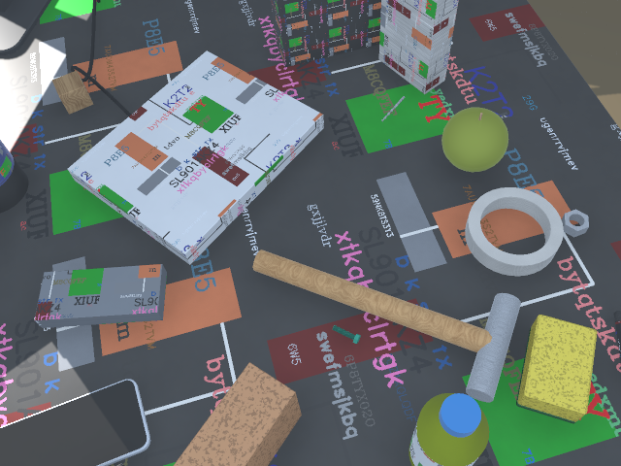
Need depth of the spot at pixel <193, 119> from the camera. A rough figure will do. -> ~79 cm.
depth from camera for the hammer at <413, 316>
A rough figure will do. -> ~64 cm.
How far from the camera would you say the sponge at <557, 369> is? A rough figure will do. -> ~59 cm.
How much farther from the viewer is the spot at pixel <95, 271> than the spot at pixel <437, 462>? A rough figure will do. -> ~19 cm.
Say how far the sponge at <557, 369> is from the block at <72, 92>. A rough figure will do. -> ~68 cm.
